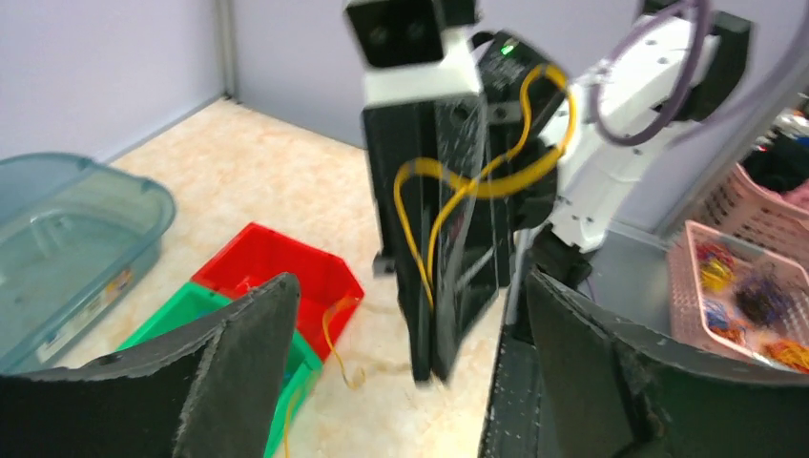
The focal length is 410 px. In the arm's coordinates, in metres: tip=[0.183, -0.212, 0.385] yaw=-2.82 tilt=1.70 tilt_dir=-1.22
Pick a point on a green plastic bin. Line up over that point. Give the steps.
Green plastic bin: at (195, 301)
Going straight down, the gripper lands at: (405, 305)
Gap right in the picture: about -0.204 m
Gap up in the picture: about 0.192 m
Picture right, in the arm's axes = (cos(yaw), sin(yaw)) = (cos(-2.82), sin(-2.82)) = (-0.949, -0.316)
Picture up, in the arm's axes = (-sin(yaw), cos(yaw)) = (0.316, -0.949)
Move = gap right * picture right + gap up * picture up = -0.204 * (-0.949, -0.316) + 0.192 * (0.316, -0.949) = (0.254, -0.118) m
Goal = tip + move = (0.183, -0.212) + (0.254, -0.118) = (0.437, -0.330) m
Length of the move = sqrt(0.254^2 + (-0.118)^2) = 0.280 m
Lined up to begin with (within 0.02 m)? 0.280 >= 0.02, so no
